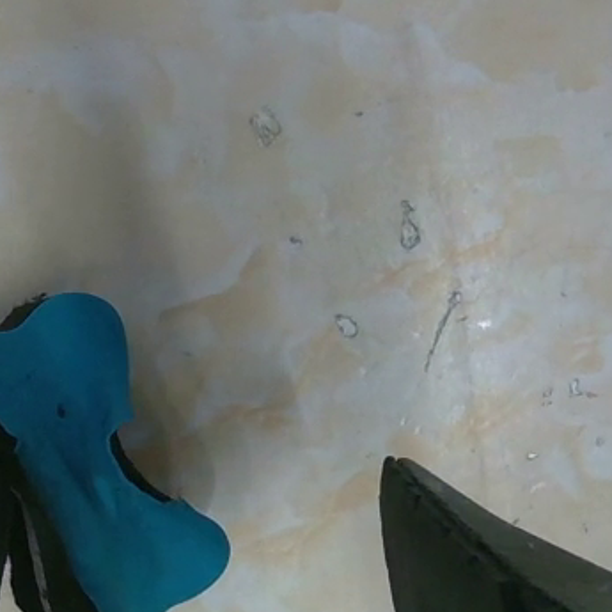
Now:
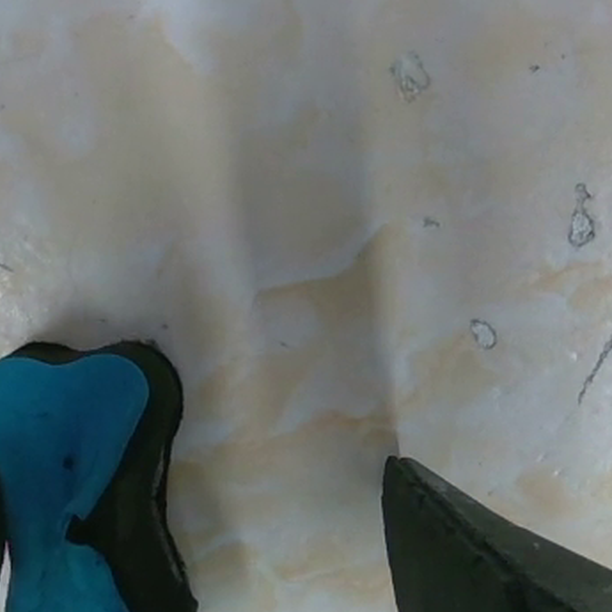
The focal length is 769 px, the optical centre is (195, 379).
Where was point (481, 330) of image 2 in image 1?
[345, 323]
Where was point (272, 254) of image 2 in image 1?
[169, 279]
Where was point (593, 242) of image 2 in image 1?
[419, 244]
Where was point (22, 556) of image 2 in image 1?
moved
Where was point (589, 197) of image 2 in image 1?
[412, 210]
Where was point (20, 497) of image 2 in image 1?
moved
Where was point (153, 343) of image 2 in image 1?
hidden
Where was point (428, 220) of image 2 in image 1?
[293, 239]
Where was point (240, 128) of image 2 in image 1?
[132, 177]
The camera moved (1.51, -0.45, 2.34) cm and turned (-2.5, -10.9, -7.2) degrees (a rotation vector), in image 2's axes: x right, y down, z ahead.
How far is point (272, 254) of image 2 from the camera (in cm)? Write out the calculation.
Match in image 1: (169, 279)
Lens distortion: small
Without the rotation = (169, 279) rotated by (2.5, 10.9, 7.2) degrees = (332, 250)
Shift in x = 332 - 272 = 60 px
Pixels from centre = 332 - 195 = 137 px
Depth = (focal length × move right - pixels from centre × move ahead) / shift = (769 × 1.51 - 137 × 2.34) / 60 = (1161.19 - 320.58) / 60 = 840.61 / 60 = 14.0 cm
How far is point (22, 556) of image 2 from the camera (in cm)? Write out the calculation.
Match in image 1: it moved, so can't triangulate
Depth ≈ 13.4 cm
